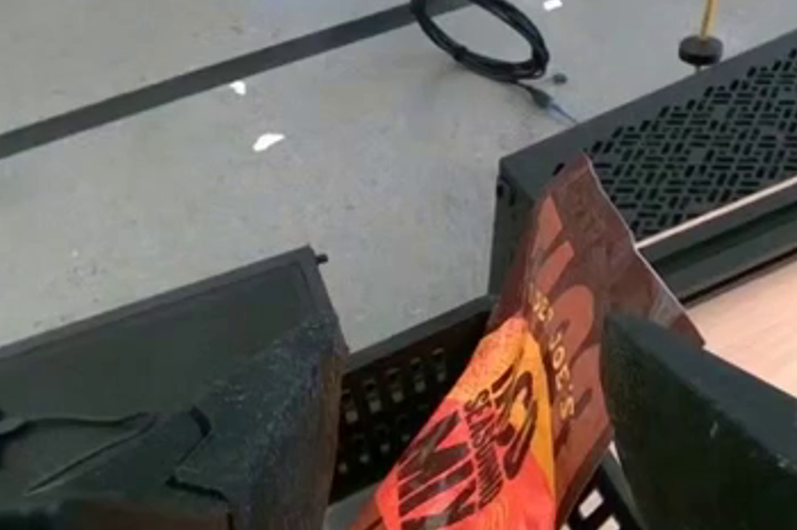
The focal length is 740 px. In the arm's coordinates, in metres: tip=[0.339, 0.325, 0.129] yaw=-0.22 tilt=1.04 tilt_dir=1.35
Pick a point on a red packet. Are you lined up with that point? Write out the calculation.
Red packet: at (508, 421)
Where the gripper would land if it went straight down: (446, 498)
Gap right in the image ≈ 0.013 m
Gap up in the image ≈ 0.012 m
Image right, in the arm's axes = (cos(yaw), sin(yaw)) = (cos(-0.22), sin(-0.22)) = (0.976, -0.218)
Image up, in the arm's axes = (-sin(yaw), cos(yaw)) = (0.218, 0.976)
Move = gap right · image right + gap up · image up = 0.013 · (0.976, -0.218) + 0.012 · (0.218, 0.976) = (0.015, 0.009) m
New position = tip + move = (0.339, 0.325) + (0.015, 0.009) = (0.354, 0.334) m
Length of the move = √(0.015² + 0.009²) = 0.017 m
Lined up (within 0.02 m)? 0.017 < 0.02, so yes
